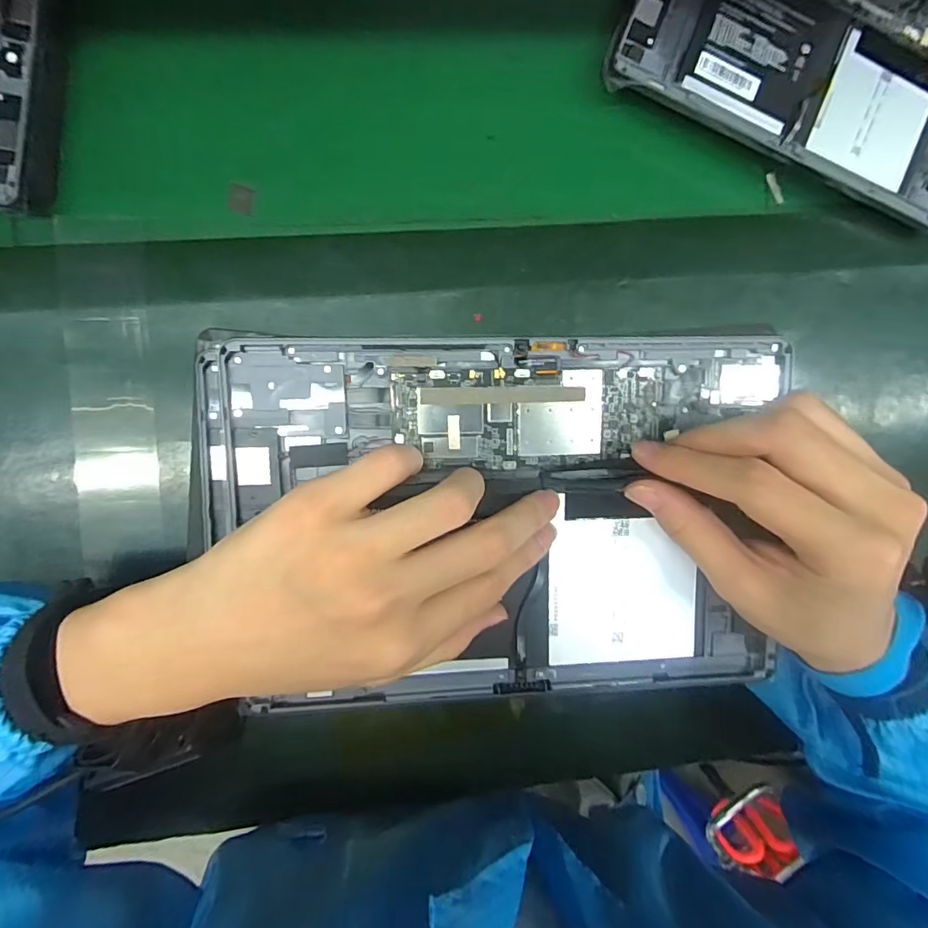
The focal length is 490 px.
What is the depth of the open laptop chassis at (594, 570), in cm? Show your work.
Opposite edges: (193, 375), (791, 382)
True size ~ 27.4 cm
Apparent size = sqrt((791 - 193)**2 + (382 - 375)**2) = 598 px
Distance = focal length * true size / apparent size = 490 * 27.4 / 598 = 22.5 cm
